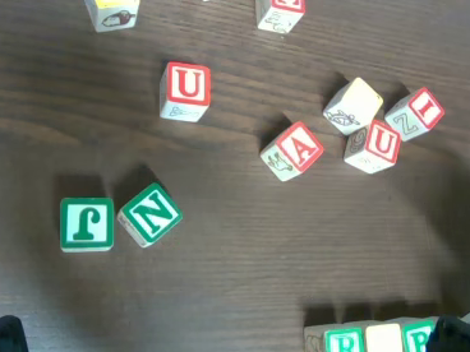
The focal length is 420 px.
[request] Reading the camera's view from left to right, is the gripper reached before the green block at (86, 213)?
[reply] no
[request] Looking through the wrist camera, on which side of the gripper would you not find the green block at (86, 213): right or left?
[reply] right
